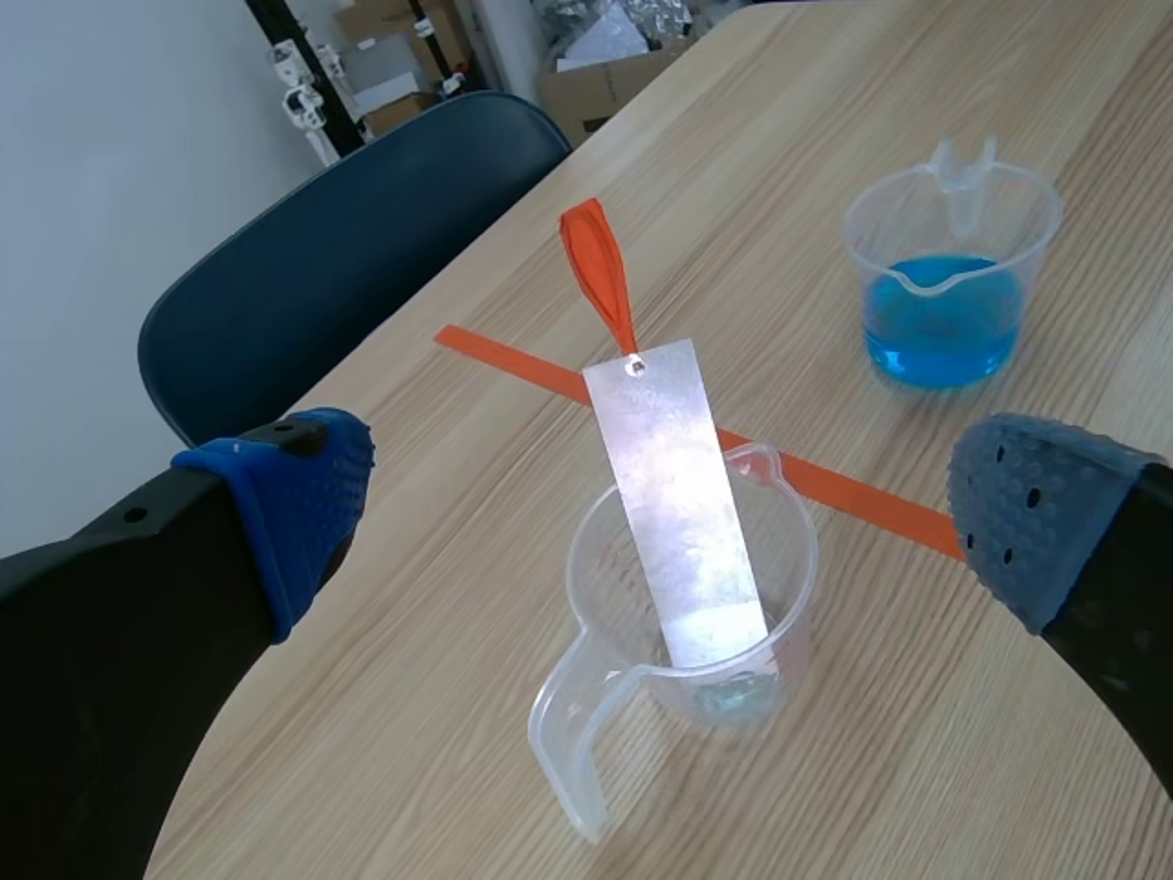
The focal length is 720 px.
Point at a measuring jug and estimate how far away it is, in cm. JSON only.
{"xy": [946, 237], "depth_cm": 39.4}
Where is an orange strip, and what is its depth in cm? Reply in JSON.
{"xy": [866, 503], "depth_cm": 35.5}
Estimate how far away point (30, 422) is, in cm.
112.6
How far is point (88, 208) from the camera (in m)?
1.19
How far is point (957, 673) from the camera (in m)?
0.29
